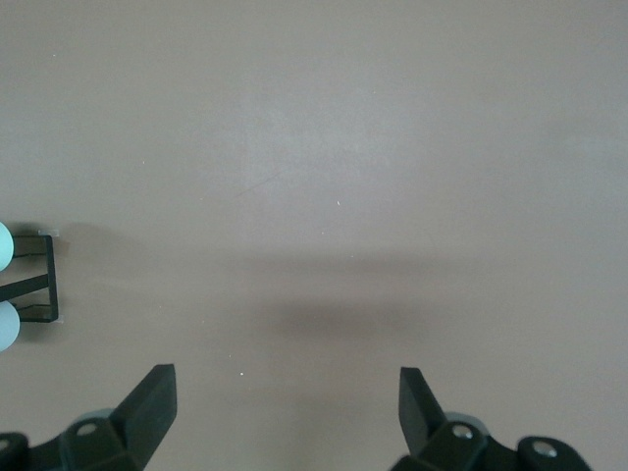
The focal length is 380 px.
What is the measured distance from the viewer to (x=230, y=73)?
526mm

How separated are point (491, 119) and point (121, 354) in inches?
25.47

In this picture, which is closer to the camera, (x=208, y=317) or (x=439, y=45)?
(x=439, y=45)

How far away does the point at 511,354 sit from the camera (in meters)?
0.566

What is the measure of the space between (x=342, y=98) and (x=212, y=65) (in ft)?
0.615

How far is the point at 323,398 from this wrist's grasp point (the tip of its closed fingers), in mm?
460

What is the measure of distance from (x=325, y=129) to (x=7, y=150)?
1.517ft

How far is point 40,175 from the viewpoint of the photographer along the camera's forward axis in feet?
1.804

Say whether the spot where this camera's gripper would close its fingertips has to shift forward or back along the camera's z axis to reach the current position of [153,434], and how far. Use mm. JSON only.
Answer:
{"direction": "back", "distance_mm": 34}

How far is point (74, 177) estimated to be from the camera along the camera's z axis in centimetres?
54.9

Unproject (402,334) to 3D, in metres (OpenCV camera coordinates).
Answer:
(0.129, 0.145, 0.566)

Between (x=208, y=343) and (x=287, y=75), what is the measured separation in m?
0.409

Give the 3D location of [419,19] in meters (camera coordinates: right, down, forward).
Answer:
(0.140, -0.296, 0.511)

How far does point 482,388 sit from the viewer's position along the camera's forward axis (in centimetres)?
57.4

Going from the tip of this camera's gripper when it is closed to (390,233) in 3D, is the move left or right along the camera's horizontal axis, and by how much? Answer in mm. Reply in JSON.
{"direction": "right", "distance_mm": 117}

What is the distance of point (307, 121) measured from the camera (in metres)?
0.532

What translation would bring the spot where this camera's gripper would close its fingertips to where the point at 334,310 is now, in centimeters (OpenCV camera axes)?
(3.7, 4.9, 40.1)

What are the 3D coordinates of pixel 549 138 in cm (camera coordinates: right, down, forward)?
(32.5, -13.7, 52.6)

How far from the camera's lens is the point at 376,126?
0.530m

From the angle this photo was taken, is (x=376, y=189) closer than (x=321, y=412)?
Yes

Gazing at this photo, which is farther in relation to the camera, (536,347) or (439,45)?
(536,347)

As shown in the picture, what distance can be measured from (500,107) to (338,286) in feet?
1.112

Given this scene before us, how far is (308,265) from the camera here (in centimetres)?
55.7

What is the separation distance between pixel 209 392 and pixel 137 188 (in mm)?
326

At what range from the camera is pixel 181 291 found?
1.859 feet
